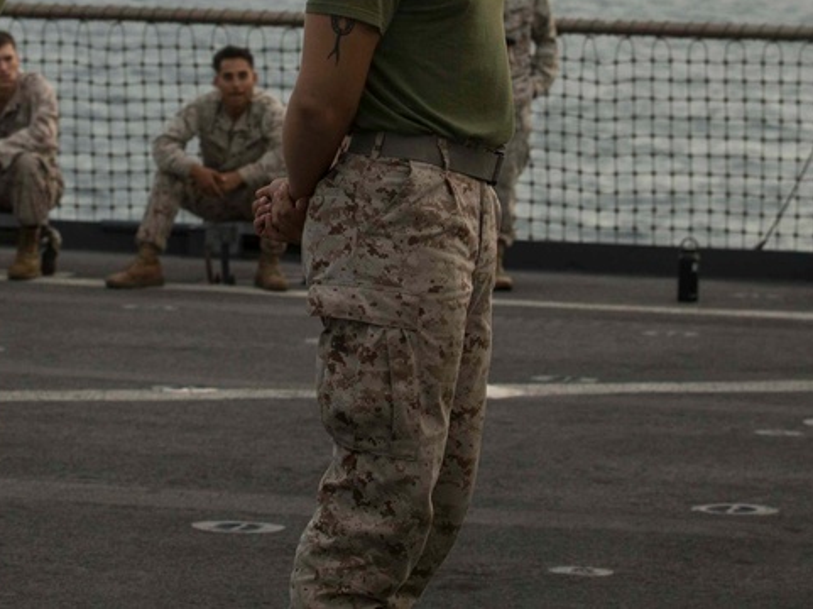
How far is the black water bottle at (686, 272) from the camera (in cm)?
1091.4
